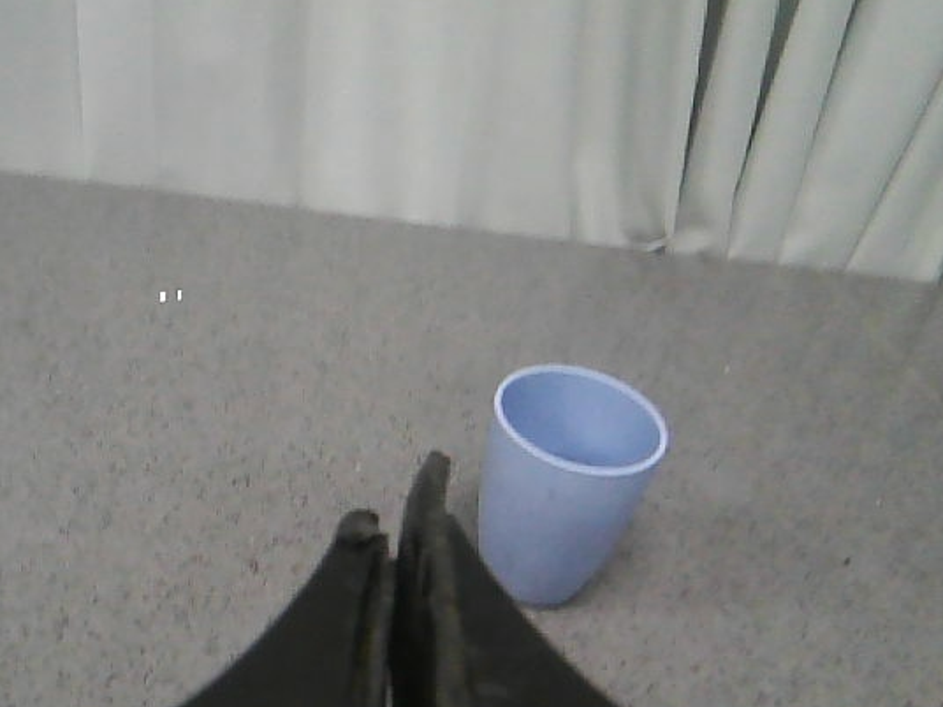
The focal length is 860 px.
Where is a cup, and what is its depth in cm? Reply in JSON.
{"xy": [577, 442], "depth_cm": 43.8}
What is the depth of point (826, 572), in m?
0.483
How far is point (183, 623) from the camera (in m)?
0.397
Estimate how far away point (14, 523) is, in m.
0.431
